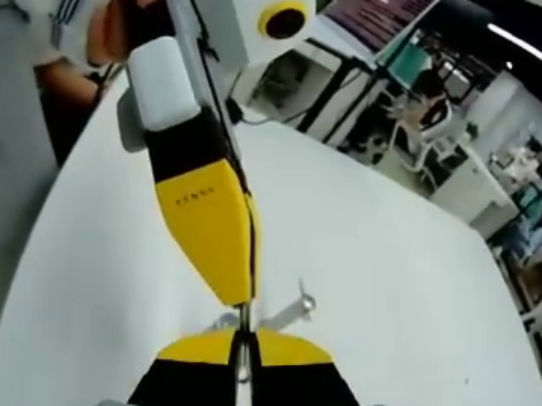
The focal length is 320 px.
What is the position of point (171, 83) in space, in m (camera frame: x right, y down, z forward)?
(-0.033, -0.040, 0.098)

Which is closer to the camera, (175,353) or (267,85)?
(175,353)

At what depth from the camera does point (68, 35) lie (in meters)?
0.146

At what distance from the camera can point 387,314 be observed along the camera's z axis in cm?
38.5

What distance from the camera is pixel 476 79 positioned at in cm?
467.9

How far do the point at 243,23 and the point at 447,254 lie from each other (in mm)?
691

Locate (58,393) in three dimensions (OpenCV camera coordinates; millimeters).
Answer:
(-131, 125, 144)

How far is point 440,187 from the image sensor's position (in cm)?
320.9

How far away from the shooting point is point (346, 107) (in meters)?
2.056

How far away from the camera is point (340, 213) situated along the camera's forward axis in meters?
0.487

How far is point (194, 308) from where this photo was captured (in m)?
0.250

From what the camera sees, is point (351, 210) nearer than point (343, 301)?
No

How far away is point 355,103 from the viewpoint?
192.1 cm

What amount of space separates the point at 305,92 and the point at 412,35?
2.845 feet

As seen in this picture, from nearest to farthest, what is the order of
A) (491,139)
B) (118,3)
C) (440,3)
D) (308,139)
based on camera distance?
(118,3), (308,139), (440,3), (491,139)

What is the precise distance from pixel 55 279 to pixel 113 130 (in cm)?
20.2

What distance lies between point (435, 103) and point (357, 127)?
631 millimetres

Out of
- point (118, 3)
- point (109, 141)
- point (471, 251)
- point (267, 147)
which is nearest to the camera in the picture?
point (118, 3)

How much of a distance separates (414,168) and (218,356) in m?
2.355

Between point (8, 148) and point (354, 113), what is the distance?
222.9 centimetres

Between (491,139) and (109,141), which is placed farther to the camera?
(491,139)

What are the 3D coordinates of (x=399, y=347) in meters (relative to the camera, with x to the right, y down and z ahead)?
(0.167, 0.184, 0.356)

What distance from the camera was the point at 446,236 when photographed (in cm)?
71.8
